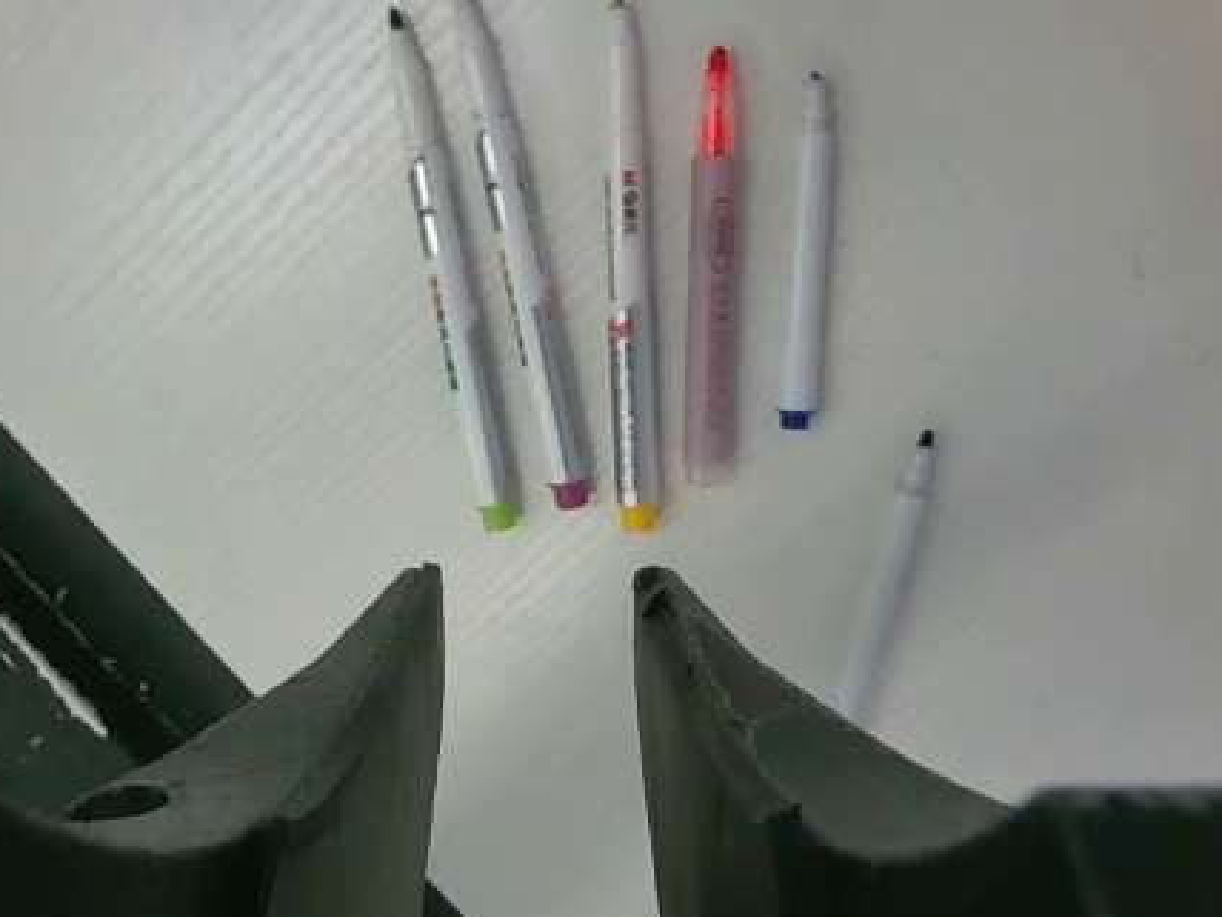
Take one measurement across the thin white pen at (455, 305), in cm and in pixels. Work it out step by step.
Physical size ≈ 13.3 cm
Endpoints: (396, 8), (500, 529)
Size in pixels = √((500 − 396)² + (529 − 8)²) = 531 px
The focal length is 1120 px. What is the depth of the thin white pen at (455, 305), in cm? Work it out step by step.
Distance from the camera = focal length × physical size / size in pixels = 1120 × 13.3 / 531 = 28.1 cm
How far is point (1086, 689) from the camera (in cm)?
28.3
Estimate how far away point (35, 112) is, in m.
0.299
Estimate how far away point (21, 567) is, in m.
0.336
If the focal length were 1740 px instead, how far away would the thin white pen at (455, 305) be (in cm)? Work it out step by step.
Distance from the camera = focal length × physical size / size in pixels = 1740 × 13.3 / 531 = 43.6 cm
